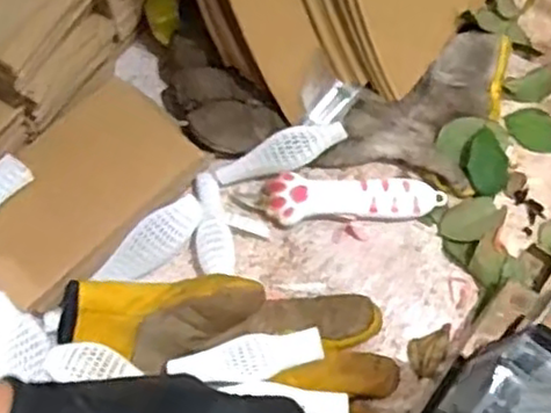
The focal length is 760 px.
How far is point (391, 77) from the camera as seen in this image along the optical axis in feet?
1.72

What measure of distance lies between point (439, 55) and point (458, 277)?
0.540 feet

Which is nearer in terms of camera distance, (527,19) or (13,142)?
(13,142)

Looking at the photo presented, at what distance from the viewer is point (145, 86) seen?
54.6 cm

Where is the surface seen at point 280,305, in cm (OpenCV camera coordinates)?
(0.3, 6.3, 47.7)

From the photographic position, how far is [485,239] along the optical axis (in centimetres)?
49.2

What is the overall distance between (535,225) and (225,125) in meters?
0.22

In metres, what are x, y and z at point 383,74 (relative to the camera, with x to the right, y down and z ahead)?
(0.074, -0.091, 0.521)

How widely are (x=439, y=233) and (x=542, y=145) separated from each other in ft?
0.34

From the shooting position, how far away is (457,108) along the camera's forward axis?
53.5cm

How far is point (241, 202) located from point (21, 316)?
158 mm

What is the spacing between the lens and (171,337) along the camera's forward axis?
0.44 meters

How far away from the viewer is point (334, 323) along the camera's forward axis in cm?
46.9

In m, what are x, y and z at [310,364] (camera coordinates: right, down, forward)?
(0.021, 0.095, 0.454)

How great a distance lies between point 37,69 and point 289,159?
0.17 meters

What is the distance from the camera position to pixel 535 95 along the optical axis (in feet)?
1.76

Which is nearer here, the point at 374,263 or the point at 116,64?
the point at 374,263

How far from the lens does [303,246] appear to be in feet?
1.65

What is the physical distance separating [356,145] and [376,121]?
26 mm

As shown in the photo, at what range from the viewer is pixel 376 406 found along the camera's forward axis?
464 millimetres
